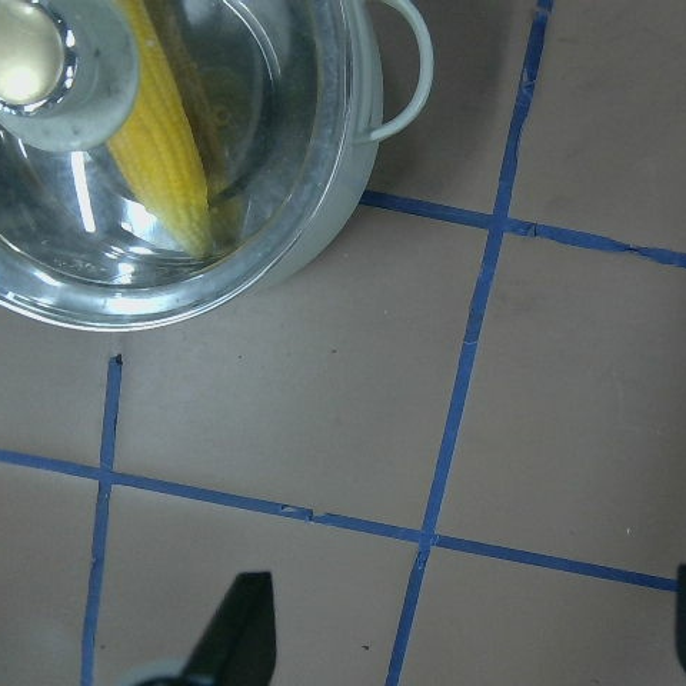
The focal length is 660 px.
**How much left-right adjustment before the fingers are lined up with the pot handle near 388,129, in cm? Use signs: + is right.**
-3

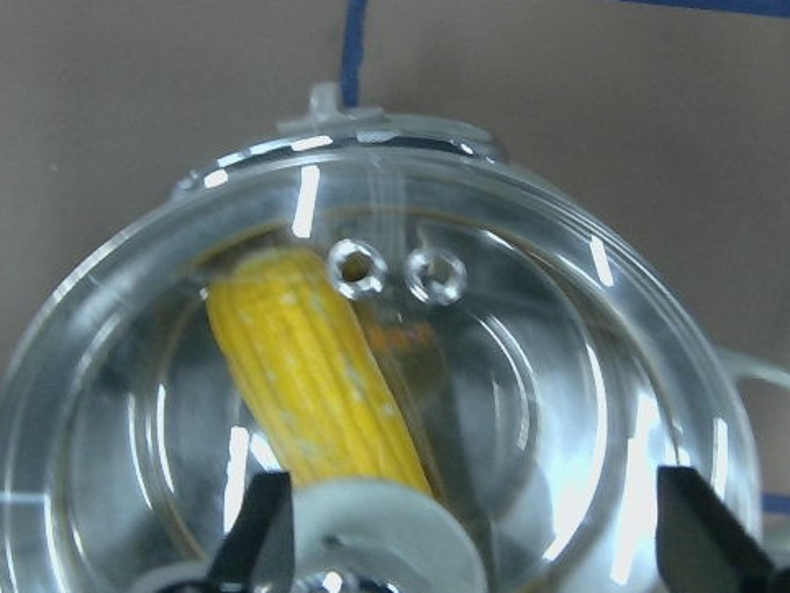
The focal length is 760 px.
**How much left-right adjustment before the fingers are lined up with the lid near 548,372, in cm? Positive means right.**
+4

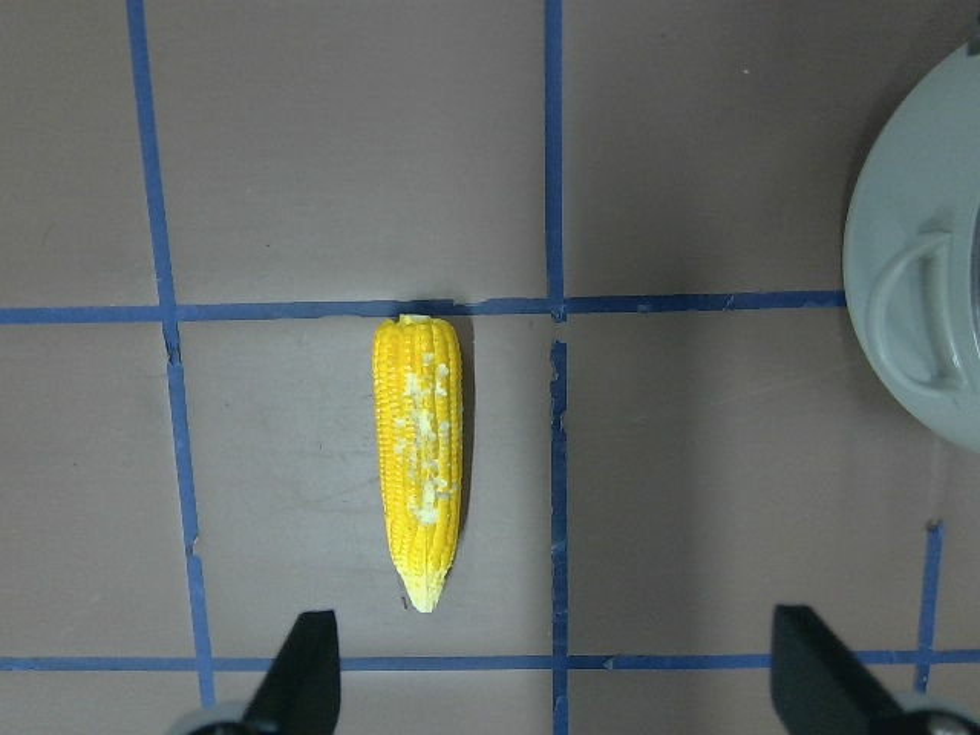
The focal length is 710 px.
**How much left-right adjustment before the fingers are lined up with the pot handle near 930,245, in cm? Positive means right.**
+17

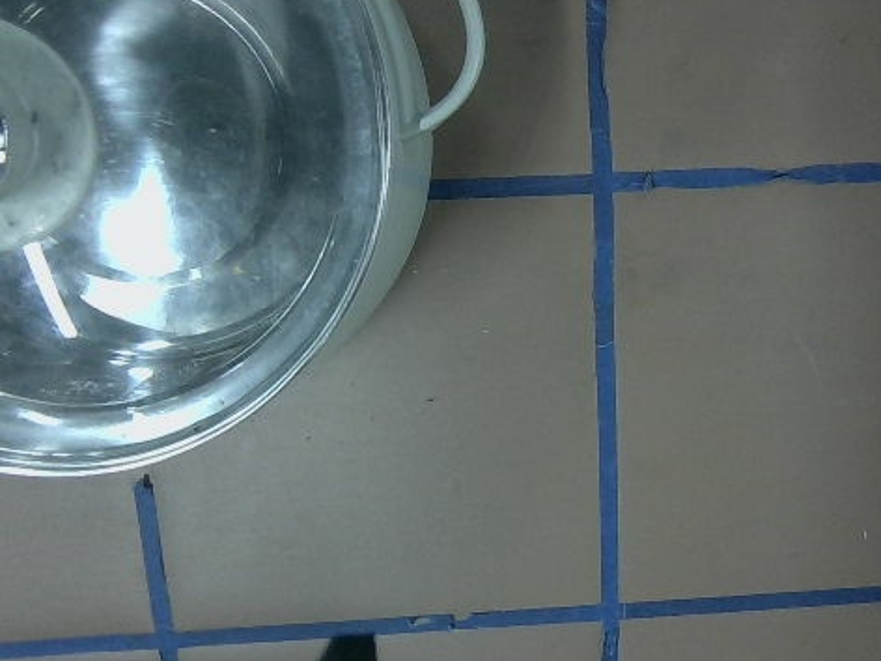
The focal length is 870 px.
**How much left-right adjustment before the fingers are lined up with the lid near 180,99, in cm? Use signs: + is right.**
-18

